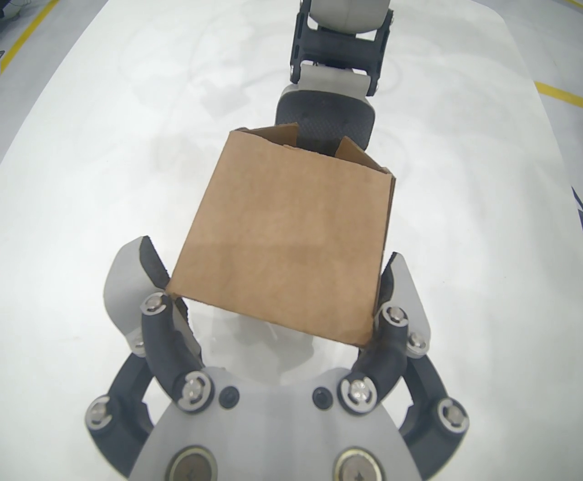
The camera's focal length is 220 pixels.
The plain carton is roughly 8 cm across.
The distance between the lens and the plain carton is 9 cm.
